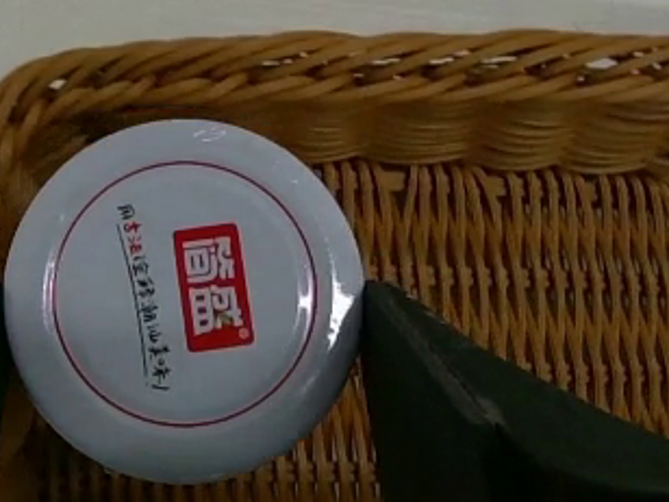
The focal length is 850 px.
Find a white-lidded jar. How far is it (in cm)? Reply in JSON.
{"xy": [187, 270], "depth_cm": 13.5}
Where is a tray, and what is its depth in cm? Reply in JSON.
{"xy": [665, 222], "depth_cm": 25.8}
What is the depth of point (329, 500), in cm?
23.5
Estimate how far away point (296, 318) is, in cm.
13.4
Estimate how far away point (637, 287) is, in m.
0.253
